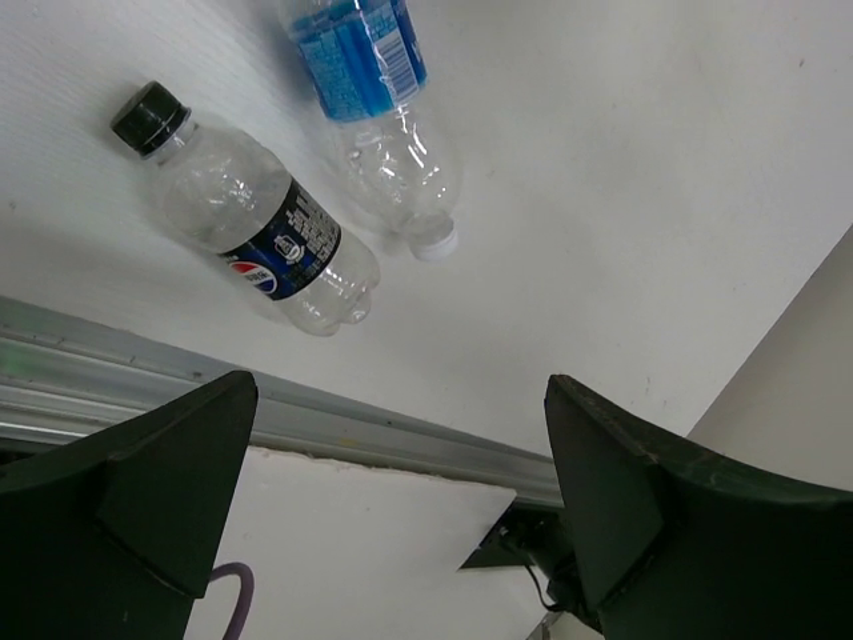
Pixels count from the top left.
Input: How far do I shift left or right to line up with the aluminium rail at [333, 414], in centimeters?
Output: Just about 6.1 cm left.
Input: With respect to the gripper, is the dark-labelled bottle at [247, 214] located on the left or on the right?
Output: The dark-labelled bottle at [247, 214]? left.
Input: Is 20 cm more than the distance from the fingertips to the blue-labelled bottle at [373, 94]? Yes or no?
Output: Yes.
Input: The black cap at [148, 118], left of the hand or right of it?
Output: I'm going with left.
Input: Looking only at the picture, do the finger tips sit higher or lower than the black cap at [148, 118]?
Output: In the picture, the finger tips appear lower than the black cap at [148, 118].
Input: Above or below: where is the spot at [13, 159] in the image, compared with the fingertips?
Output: The spot at [13, 159] appears above the fingertips in the image.
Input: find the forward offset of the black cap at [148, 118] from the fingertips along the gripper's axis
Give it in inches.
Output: 5.0 in from the fingertips.
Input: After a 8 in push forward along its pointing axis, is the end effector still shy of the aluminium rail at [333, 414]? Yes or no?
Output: No.
